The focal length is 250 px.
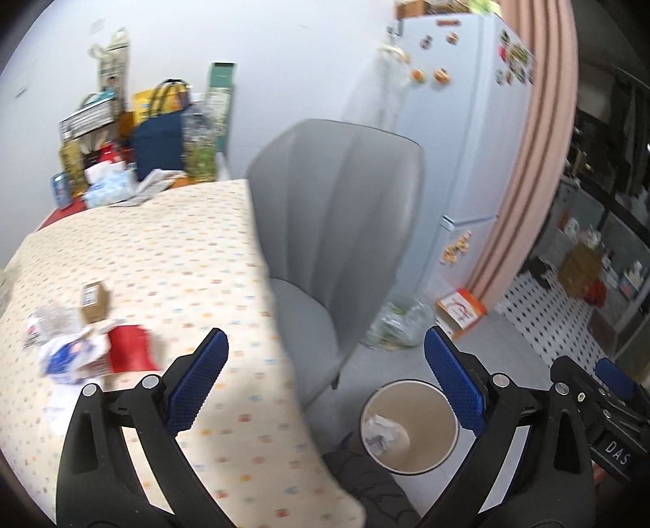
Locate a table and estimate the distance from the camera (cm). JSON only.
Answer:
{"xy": [162, 251], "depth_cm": 32.4}

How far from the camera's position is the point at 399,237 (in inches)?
16.31

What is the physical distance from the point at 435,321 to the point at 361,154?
708mm

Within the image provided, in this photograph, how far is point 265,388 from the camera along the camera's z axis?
19.4 cm

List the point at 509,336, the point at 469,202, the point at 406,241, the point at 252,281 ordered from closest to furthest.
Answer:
the point at 252,281 → the point at 406,241 → the point at 469,202 → the point at 509,336

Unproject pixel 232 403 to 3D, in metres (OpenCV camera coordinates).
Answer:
(-0.078, 0.122, 0.176)

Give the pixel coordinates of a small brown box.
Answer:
(94, 301)

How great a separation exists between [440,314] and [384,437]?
2.517ft

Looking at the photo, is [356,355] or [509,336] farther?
[509,336]

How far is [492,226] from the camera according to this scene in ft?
3.454

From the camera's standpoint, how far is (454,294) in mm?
1228

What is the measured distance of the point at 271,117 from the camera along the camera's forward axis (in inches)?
34.98

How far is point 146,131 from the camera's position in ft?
1.561

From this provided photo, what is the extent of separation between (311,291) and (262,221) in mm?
237

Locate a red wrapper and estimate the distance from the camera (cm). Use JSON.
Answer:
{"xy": [128, 349], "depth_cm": 17.3}

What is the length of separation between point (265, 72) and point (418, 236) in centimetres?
94.6

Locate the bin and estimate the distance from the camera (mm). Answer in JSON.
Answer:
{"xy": [410, 427], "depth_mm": 589}

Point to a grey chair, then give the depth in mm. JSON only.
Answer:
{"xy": [336, 227], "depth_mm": 582}

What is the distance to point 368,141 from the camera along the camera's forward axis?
1.700 ft

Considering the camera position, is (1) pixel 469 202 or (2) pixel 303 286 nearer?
(2) pixel 303 286

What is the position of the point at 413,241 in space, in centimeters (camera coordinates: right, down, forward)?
(39.5, -8.5, 106.8)

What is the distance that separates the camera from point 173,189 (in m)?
0.483
